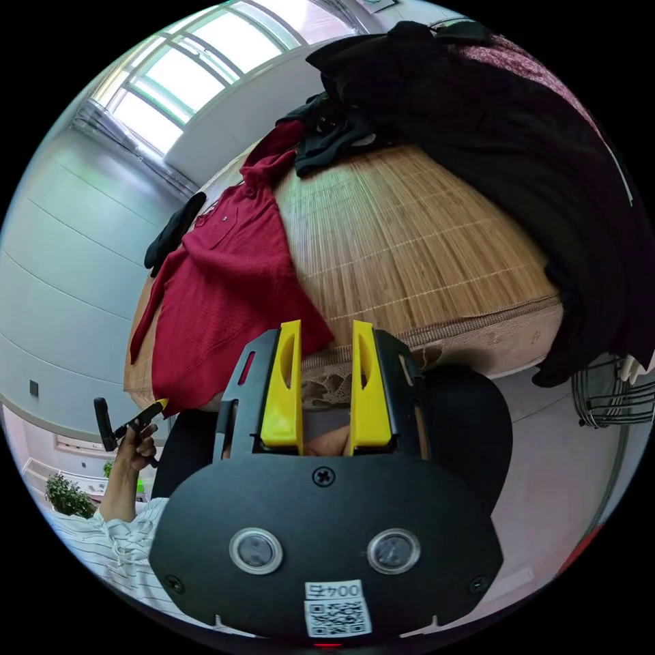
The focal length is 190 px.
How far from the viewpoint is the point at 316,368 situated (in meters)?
0.234

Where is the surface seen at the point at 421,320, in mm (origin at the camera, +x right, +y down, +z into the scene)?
(98, -13, 187)

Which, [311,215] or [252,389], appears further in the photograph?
[311,215]

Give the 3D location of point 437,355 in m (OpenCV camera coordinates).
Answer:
(0.122, 0.026, 0.194)

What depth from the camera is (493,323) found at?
152 mm

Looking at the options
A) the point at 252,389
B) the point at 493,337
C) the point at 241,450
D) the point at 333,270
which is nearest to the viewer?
the point at 241,450

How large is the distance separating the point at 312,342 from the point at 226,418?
6.25 inches

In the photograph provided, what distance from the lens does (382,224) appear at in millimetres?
249

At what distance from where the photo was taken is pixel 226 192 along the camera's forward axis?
0.615 meters

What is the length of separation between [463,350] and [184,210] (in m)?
1.341

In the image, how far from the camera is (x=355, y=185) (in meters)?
0.308

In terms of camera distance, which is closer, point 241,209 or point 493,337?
point 493,337

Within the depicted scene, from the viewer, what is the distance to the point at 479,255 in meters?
0.172

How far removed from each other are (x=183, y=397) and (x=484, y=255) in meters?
0.604

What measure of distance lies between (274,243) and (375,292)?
221mm

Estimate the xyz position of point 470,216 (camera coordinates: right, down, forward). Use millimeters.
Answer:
(192, -157, 188)

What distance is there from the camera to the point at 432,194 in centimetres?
22.5

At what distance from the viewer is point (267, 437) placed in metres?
0.061

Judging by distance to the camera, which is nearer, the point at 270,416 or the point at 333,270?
the point at 270,416

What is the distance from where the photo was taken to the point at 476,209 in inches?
7.28

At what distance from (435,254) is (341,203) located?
0.208 metres

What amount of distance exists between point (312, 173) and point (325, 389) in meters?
0.512

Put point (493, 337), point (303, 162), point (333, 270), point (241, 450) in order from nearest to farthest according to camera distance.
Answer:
point (241, 450) < point (493, 337) < point (333, 270) < point (303, 162)
